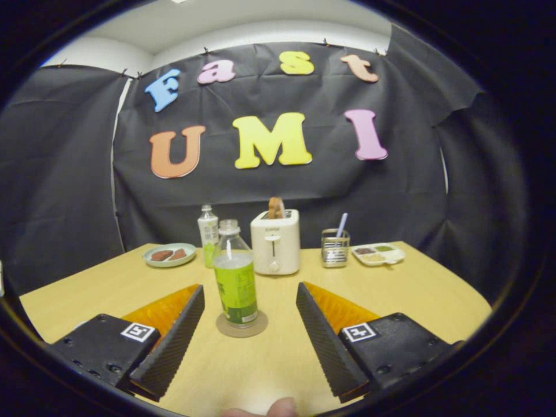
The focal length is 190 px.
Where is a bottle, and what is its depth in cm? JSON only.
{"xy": [233, 253], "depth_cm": 24.2}
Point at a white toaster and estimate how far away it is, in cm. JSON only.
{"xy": [274, 232], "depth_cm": 43.5}
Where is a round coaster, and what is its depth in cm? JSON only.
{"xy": [228, 330], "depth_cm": 23.9}
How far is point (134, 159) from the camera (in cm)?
80.5
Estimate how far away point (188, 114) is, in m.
0.74
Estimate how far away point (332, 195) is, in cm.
66.4
